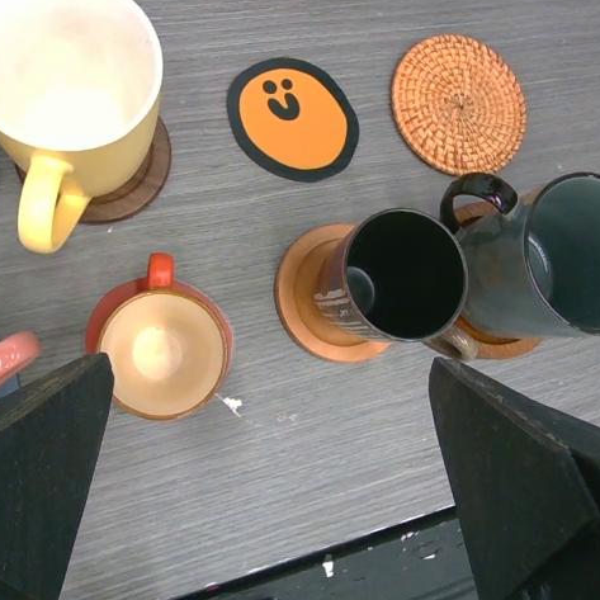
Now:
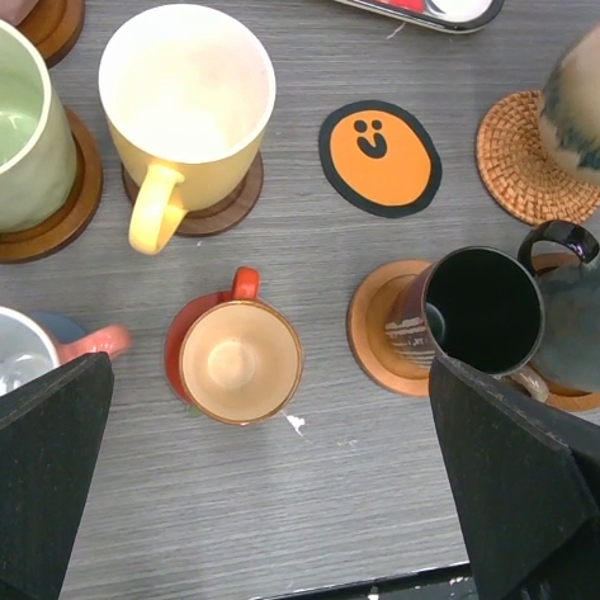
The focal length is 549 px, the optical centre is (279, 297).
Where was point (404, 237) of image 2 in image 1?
[325, 201]
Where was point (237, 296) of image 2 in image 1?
[152, 285]
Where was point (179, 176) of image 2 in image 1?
[67, 166]
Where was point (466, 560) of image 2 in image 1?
[416, 516]
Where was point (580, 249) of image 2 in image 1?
[498, 200]
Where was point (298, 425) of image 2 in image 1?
[236, 406]
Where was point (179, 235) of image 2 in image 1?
[86, 223]
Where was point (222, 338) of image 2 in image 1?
[143, 329]
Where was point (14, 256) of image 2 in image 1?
out of view
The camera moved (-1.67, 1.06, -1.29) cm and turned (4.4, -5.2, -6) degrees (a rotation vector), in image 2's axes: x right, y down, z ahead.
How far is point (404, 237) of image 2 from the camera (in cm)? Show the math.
In image 1: (325, 201)
Lens distortion: small
With the camera's turn undone = (325, 201) rotated by (-4.4, 5.2, 6) degrees = (383, 251)
Parallax in x = 383 − 404 = -21 px
Pixels from centre = 383 − 279 = 104 px
Depth = (focal length × move right − pixels from centre × move ahead) ÷ parallax = (549 × (-1.67) − 104 × (-1.29)) ÷ (-21) = (-916.83 − (-134.16)) ÷ (-21) = -782.67 ÷ (-21) = 37.3 cm
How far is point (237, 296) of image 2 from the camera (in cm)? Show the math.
In image 1: (152, 285)
Lens distortion: small
With the camera's turn undone = (152, 285) rotated by (-4.4, 5.2, 6) degrees = (203, 317)
Parallax in x = 203 − 237 = -34 px
Pixels from centre = 203 − 279 = -76 px
Depth = (focal length × move right − pixels from centre × move ahead) ÷ parallax = (549 × (-1.67) − (-76) × (-1.29)) ÷ (-34) = (-916.83 − 98.04) ÷ (-34) = -1014.87 ÷ (-34) = 29.8 cm
